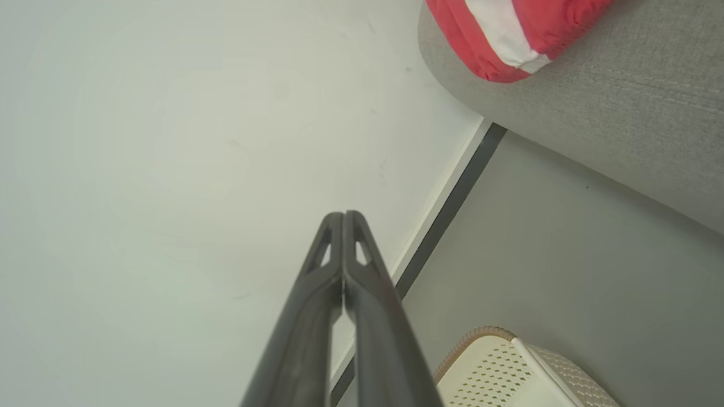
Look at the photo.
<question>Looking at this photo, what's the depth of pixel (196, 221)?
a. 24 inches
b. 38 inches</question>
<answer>a.</answer>
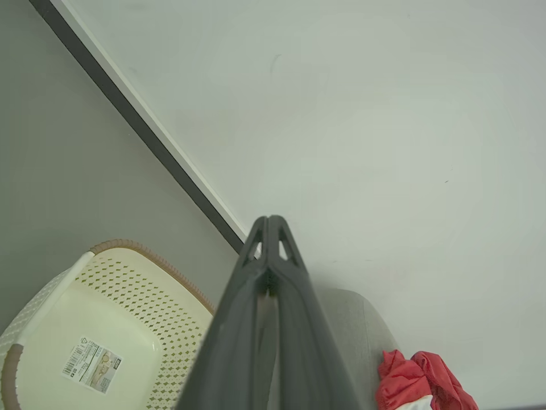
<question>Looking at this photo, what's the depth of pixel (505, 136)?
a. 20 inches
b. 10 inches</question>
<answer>a.</answer>
